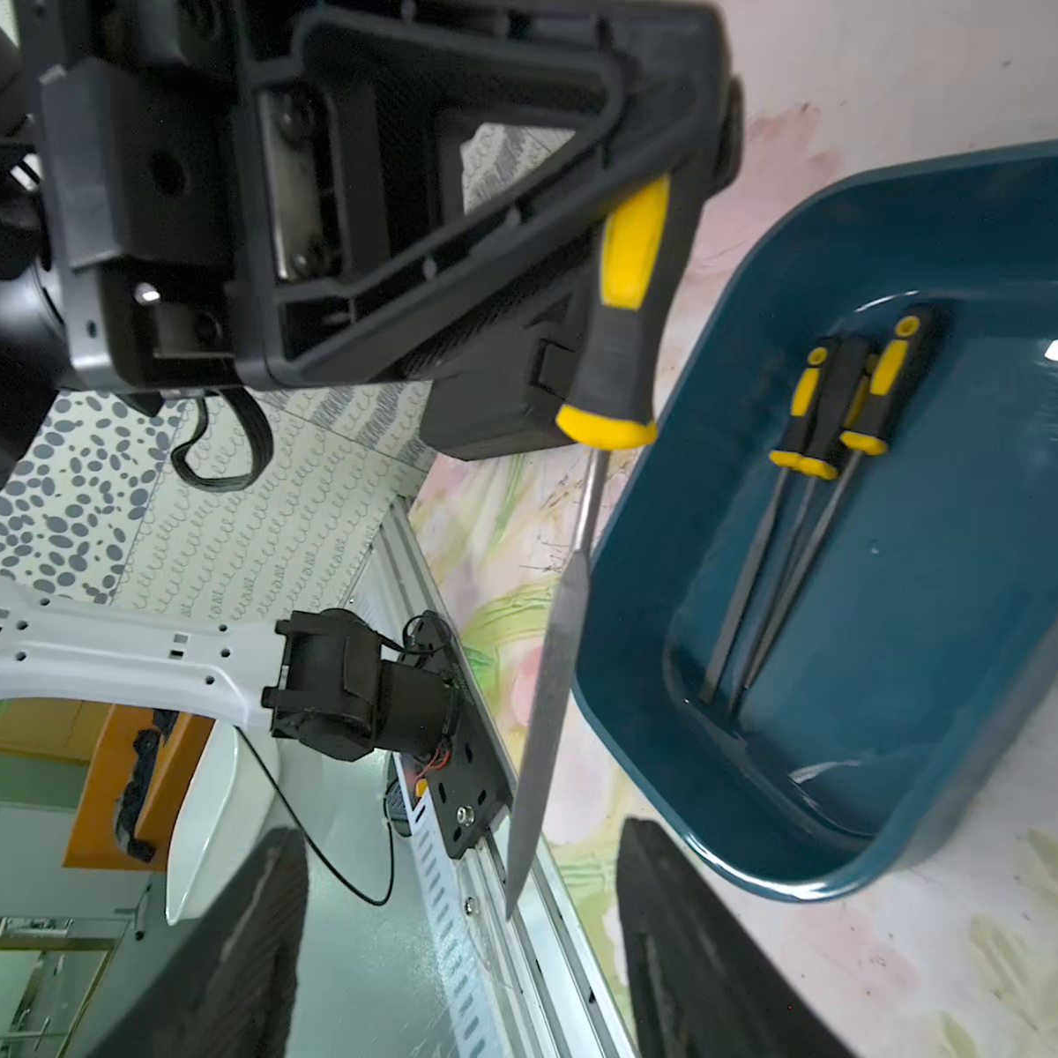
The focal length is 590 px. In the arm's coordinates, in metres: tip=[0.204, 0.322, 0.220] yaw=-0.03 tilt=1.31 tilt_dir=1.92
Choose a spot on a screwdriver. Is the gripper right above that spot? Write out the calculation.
Screwdriver: pixel (906, 354)
Going straight down, the gripper lands at: (987, 938)
Offset right in the image ≈ 0.066 m, after correcting for the viewing angle (in raw pixels, the point is left of the landing spot)
Offset up in the image ≈ 0.187 m
Image right, in the arm's axes = (cos(yaw), sin(yaw)) = (cos(-0.03), sin(-0.03)) = (1.000, -0.030)
Image up, in the arm's axes = (-sin(yaw), cos(yaw)) = (0.030, 1.000)
Move = offset right × image right + offset up × image up = 0.066 × (1.000, -0.030) + 0.187 × (0.030, 1.000) = (0.072, 0.185) m
New position = tip + move = (0.204, 0.322) + (0.072, 0.185) = (0.276, 0.507) m
Length of the move = √(0.072² + 0.185²) = 0.199 m
Lined up (within 0.02 m)? 0.199 ≥ 0.02, so no
